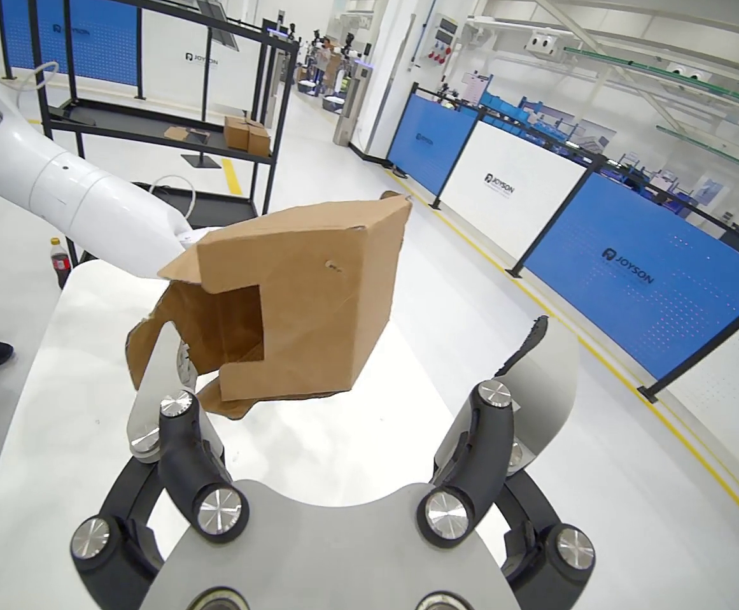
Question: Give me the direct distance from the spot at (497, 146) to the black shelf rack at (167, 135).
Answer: About 2.71 m

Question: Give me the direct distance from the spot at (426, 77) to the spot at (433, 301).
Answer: About 2.81 m

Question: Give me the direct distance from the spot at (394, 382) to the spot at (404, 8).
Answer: About 3.86 m

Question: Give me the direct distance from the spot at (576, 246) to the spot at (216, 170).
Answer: About 2.99 m

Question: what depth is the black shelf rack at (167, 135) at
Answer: About 1.11 m

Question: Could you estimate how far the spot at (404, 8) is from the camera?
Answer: About 2.90 m

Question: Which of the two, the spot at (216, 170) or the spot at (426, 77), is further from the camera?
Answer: The spot at (426, 77)

